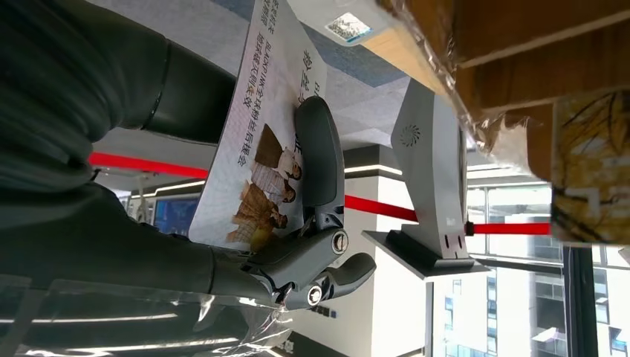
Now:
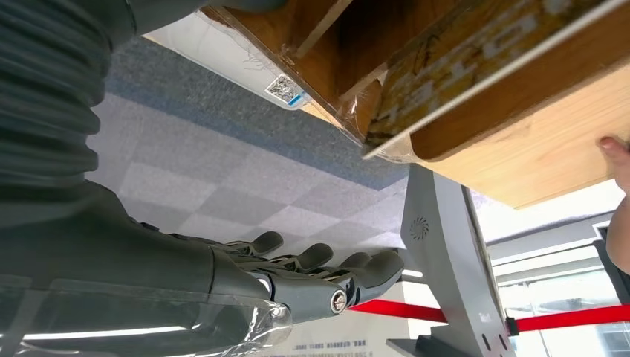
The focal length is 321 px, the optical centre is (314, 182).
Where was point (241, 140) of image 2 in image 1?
[235, 14]
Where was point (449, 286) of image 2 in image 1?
[426, 191]
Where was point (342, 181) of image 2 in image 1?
[339, 73]
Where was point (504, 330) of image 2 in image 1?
[462, 232]
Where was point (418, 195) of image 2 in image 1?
[416, 102]
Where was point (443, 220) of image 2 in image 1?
[434, 131]
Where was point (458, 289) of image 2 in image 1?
[433, 196]
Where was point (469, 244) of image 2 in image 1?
[453, 155]
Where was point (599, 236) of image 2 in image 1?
hidden
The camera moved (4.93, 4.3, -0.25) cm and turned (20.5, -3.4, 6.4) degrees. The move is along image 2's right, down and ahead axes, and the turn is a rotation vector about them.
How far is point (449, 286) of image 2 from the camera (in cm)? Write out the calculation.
In image 1: (426, 191)
Lens distortion: small
Corrected for the turn = (426, 191) rotated by (-20.5, 3.4, -6.4) degrees = (464, 298)
Disparity in x = 464 − 449 = 15 px
Pixels from centre = 464 − 314 = 150 px
Depth = (focal length × move right − pixels from centre × move ahead) / disparity = (321 × 4.93 − 150 × (-0.25)) / 15 = (1582.53 − (-37.5)) / 15 = 1620.03 / 15 = 108.0 cm
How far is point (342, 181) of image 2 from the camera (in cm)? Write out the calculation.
In image 1: (339, 73)
Lens distortion: small
Corrected for the turn = (339, 73) rotated by (-20.5, 3.4, -6.4) degrees = (351, 188)
Disparity in x = 351 − 342 = 9 px, too small to triangulate
Depth by eye ≈ 195.1 cm
